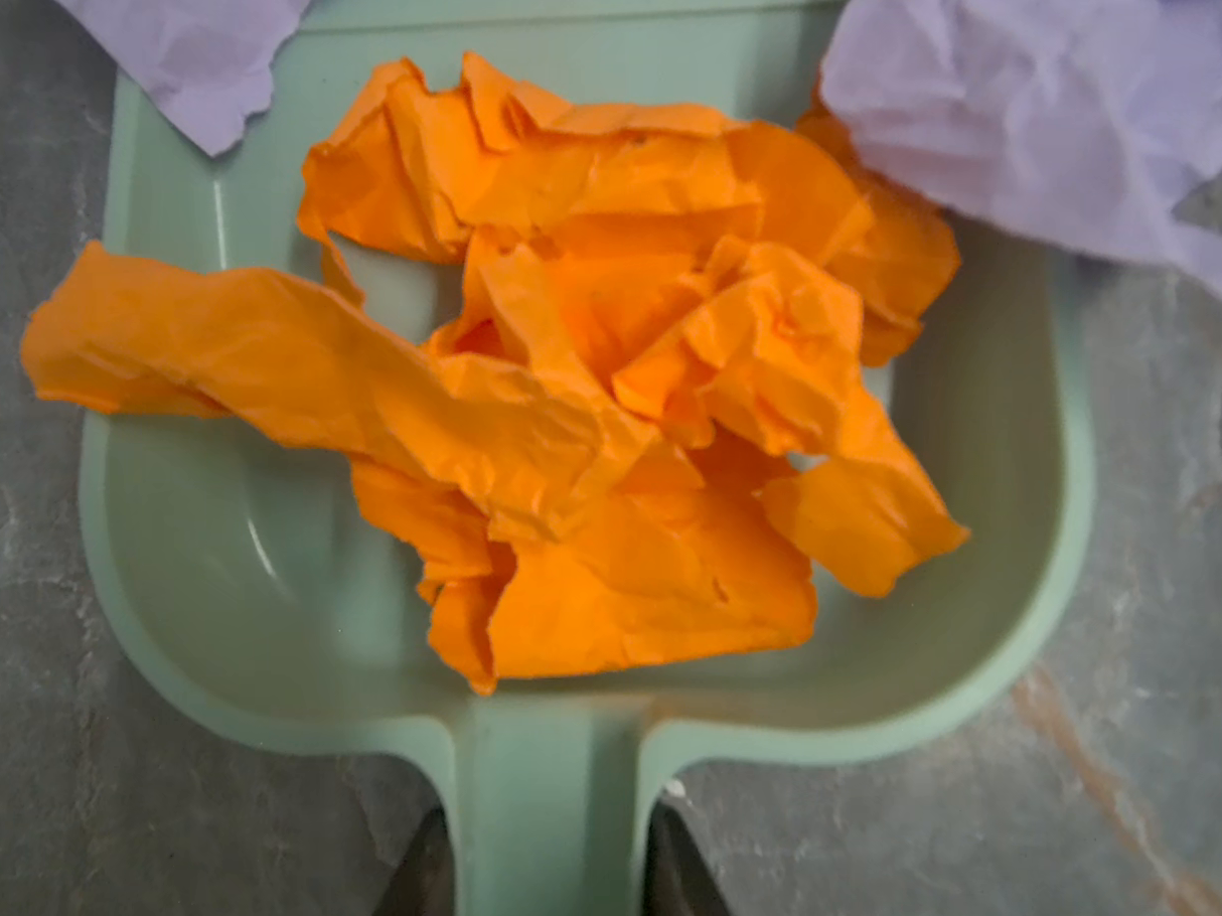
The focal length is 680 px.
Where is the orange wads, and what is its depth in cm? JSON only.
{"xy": [589, 384], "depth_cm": 8.8}
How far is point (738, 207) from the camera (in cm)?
9.7
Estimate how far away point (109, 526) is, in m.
0.098
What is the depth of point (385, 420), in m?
0.093
